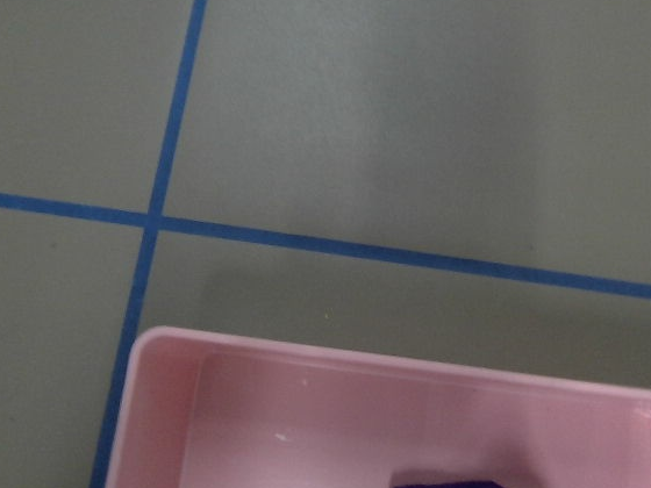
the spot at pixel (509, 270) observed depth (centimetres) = 39.4
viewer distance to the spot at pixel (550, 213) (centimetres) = 40.3
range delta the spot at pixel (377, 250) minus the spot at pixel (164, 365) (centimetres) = 9.0
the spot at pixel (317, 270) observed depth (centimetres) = 39.3
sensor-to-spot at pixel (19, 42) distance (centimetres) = 42.9
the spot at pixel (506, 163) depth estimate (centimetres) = 41.0
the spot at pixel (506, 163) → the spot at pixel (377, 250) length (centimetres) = 12.2
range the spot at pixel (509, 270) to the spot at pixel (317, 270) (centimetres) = 14.2
